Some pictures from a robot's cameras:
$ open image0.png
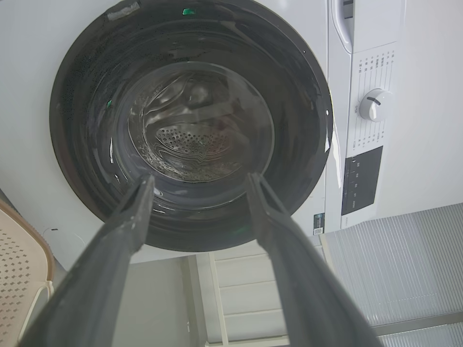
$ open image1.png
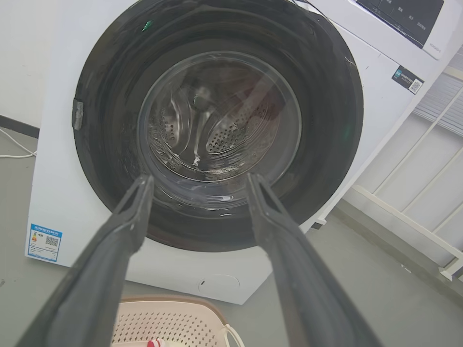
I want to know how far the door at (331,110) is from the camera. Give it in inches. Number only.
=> 16.4
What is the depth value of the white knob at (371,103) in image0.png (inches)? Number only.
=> 17.4
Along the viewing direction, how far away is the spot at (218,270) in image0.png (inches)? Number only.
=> 77.2
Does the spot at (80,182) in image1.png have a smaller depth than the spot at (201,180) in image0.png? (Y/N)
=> Y
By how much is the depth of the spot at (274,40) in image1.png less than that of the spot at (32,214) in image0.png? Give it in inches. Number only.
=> 5.8
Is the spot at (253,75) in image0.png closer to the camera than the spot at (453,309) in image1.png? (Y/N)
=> Y
